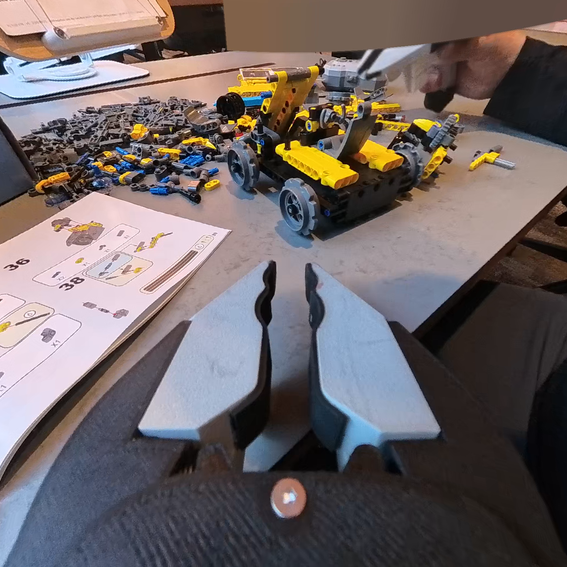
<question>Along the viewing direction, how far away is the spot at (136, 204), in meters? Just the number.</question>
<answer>0.247</answer>
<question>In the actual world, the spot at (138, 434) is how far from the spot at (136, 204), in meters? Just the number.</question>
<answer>0.226</answer>
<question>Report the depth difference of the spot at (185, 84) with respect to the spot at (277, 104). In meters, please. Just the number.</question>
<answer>0.261</answer>
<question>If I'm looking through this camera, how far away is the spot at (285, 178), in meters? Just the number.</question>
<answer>0.235</answer>
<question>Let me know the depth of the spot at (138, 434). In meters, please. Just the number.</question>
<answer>0.063</answer>
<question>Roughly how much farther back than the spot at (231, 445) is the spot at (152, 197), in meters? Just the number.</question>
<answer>0.191</answer>
